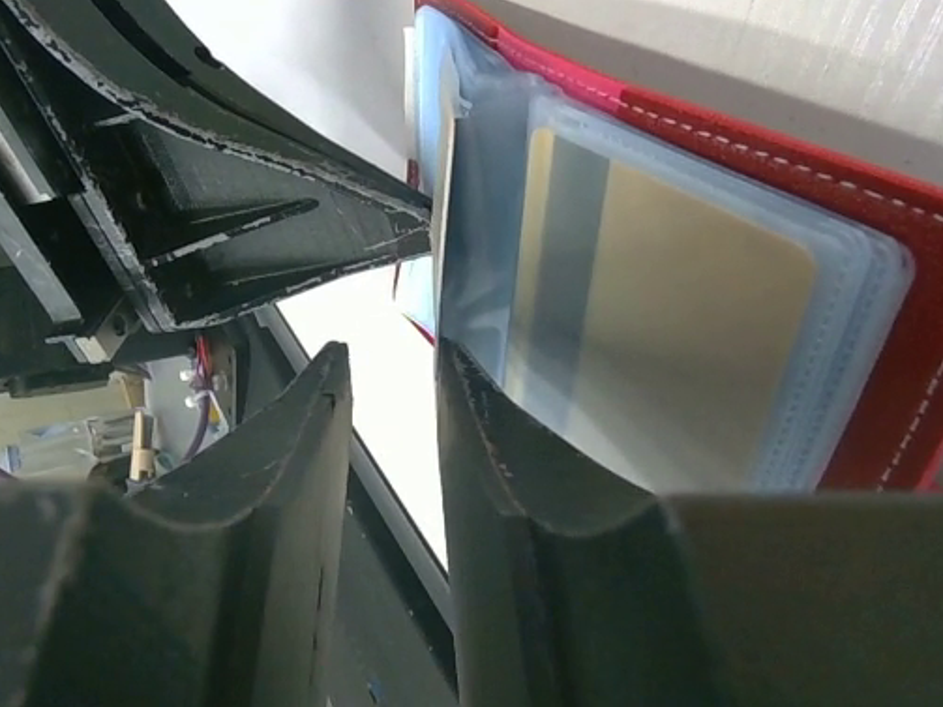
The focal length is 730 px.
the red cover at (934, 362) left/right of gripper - right
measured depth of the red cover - 4 inches
